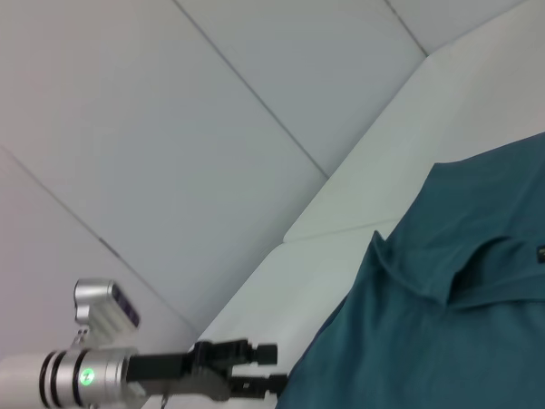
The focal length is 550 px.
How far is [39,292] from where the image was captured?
0.861 m

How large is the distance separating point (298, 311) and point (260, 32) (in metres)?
0.609

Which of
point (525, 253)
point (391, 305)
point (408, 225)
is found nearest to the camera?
point (525, 253)

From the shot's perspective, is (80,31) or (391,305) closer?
(391,305)

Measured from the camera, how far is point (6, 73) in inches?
34.63

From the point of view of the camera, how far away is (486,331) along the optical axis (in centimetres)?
41.8

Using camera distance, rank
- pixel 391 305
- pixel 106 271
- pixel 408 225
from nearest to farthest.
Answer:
pixel 391 305 → pixel 408 225 → pixel 106 271

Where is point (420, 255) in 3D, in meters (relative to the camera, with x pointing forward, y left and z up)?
(0.571, -0.154, -0.053)

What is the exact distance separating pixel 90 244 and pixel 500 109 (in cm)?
65.5

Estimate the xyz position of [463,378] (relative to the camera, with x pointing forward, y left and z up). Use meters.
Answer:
(0.397, -0.137, -0.125)

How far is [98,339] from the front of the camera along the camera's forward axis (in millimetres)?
588

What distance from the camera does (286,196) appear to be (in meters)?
1.068

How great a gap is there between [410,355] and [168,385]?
8.76 inches

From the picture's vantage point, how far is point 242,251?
40.10 inches

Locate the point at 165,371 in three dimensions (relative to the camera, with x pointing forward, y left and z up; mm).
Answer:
(508, 98, -153)

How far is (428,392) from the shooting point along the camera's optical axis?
1.354 ft

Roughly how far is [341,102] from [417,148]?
33.2cm

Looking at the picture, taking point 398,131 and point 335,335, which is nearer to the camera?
point 335,335

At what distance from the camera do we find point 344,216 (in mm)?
855

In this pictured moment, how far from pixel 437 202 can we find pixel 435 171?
0.088 metres

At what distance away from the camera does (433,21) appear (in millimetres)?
1192

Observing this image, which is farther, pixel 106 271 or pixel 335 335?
pixel 106 271

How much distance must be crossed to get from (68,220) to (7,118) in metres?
0.184
